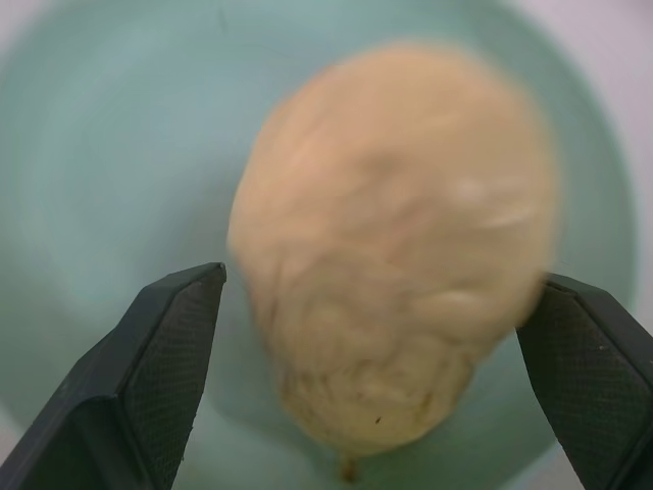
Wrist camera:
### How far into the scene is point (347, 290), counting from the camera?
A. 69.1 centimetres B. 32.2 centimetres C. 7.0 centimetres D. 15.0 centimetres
C

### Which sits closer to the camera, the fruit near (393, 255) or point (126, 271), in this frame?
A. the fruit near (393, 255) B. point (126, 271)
A

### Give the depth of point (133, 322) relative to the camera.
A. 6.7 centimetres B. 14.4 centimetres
A

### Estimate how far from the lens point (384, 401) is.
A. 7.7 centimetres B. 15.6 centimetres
A

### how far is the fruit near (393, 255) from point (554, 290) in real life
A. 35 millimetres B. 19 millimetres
A

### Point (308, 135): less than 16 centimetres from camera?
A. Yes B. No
A

